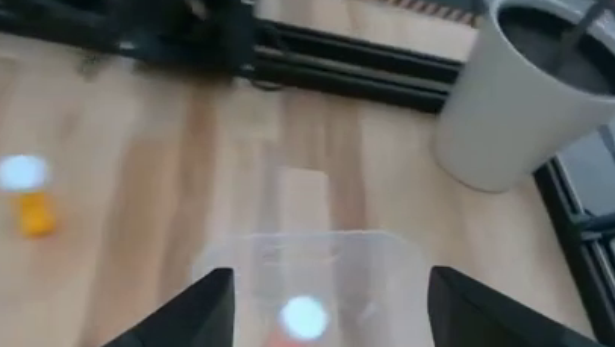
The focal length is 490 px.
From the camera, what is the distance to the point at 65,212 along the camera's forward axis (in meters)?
0.341

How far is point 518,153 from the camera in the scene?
0.446 m

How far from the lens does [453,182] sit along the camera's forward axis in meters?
0.488

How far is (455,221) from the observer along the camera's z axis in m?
0.456

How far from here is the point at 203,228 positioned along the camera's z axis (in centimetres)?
36.9

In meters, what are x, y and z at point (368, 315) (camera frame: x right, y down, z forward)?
(0.045, 0.107, 0.368)

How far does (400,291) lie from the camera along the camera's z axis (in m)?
0.390

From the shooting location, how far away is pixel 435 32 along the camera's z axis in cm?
64.8

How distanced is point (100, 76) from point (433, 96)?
33.3 centimetres

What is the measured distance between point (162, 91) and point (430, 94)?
27.5cm

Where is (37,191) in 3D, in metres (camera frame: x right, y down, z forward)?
(-0.168, 0.011, 0.291)

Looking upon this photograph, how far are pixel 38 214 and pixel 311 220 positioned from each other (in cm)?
20.5

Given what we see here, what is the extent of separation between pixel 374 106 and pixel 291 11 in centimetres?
15.9

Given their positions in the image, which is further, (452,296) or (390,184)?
(390,184)

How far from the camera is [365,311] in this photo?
36.9 cm

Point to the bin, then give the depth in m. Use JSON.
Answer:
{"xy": [296, 243], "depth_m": 0.387}

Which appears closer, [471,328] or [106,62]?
[471,328]
